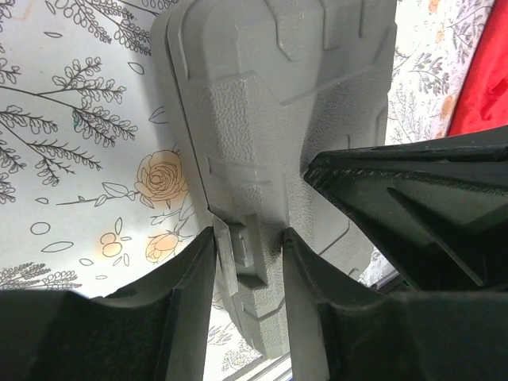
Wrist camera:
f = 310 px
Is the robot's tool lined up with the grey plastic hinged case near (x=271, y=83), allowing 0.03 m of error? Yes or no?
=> no
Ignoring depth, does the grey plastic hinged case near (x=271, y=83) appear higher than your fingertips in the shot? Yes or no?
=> Yes.
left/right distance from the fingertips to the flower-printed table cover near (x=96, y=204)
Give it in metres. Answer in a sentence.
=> The left-right offset of the flower-printed table cover near (x=96, y=204) with respect to the end effector is 0.065 m to the left.
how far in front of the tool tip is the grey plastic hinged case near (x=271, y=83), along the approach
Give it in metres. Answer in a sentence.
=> Looking down the gripper's axis, the fingertips are behind the grey plastic hinged case near (x=271, y=83) by 0.018 m.
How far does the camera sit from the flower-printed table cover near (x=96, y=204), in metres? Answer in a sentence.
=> From the viewpoint of this photo, the flower-printed table cover near (x=96, y=204) is 0.132 m away.
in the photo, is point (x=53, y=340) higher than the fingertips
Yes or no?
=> No.
